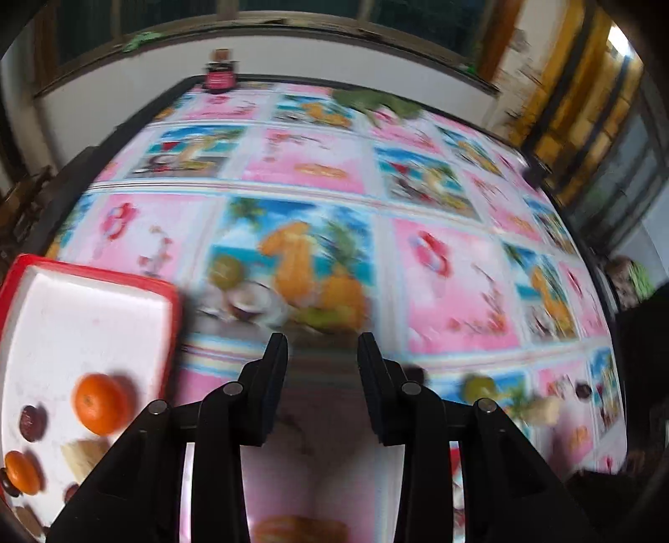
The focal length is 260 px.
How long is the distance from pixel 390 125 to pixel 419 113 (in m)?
0.135

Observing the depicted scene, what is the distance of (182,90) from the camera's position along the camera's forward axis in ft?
1.221

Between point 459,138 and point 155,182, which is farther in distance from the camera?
point 459,138

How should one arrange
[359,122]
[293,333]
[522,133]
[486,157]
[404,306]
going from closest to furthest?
[293,333] → [404,306] → [359,122] → [486,157] → [522,133]

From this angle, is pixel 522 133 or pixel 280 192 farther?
pixel 522 133

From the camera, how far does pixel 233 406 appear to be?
73 millimetres

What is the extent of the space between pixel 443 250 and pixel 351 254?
0.094 metres

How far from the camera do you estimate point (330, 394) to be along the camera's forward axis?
142 millimetres

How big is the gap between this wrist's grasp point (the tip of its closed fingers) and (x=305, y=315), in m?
0.039

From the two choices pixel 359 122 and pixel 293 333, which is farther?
pixel 359 122

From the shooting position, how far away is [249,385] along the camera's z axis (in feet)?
0.281

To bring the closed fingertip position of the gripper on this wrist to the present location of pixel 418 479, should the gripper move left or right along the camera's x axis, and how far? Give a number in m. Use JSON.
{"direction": "right", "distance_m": 0.023}

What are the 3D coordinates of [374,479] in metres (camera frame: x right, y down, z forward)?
(0.031, 0.122, 0.114)

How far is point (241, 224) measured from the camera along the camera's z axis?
0.200m

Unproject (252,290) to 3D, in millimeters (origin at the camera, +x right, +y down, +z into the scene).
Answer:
(-47, 11, 171)

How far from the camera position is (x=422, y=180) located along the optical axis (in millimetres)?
280

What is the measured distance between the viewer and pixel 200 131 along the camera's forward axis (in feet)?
0.909

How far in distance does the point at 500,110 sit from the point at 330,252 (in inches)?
60.52

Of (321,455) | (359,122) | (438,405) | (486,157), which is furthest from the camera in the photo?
(486,157)

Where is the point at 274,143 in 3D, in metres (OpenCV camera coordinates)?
(-0.056, -0.155, 0.275)

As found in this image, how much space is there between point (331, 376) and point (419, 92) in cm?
134.3

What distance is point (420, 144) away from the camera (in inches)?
13.48

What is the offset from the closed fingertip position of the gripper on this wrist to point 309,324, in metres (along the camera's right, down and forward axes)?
(-0.008, -0.002, 0.033)

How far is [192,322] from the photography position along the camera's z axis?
15.1 centimetres

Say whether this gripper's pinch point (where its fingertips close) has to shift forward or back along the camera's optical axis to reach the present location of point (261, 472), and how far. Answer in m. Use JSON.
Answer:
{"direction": "back", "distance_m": 0.021}

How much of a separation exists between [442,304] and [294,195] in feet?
0.523

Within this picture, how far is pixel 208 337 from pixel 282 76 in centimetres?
57.1
